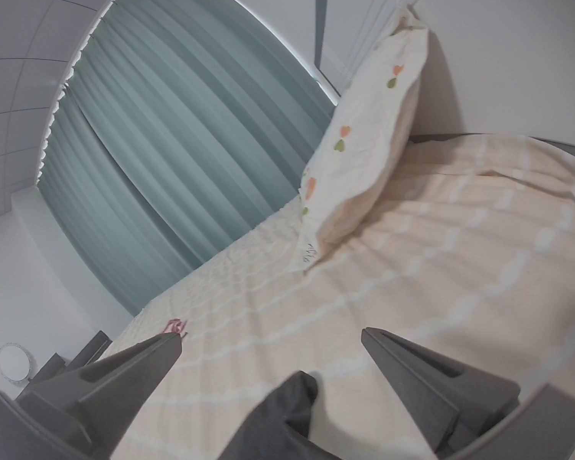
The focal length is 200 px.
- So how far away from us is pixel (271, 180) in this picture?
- Around 129.1 centimeters.
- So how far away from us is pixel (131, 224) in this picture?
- Around 146.3 centimeters.
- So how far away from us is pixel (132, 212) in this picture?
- Around 141.3 centimeters.
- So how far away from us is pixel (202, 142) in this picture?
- Around 121.4 centimeters.
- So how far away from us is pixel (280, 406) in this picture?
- Around 12.2 centimeters.
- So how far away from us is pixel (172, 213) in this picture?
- Around 142.4 centimeters.
